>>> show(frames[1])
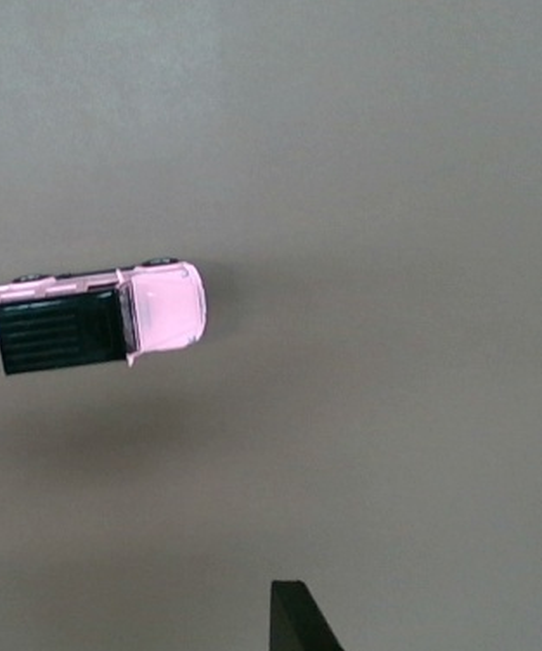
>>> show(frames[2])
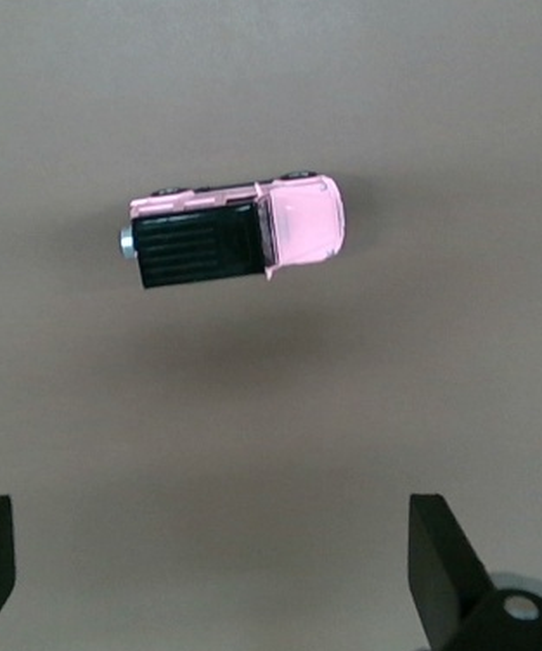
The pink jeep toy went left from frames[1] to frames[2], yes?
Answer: No.
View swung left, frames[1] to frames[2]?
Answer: Yes.
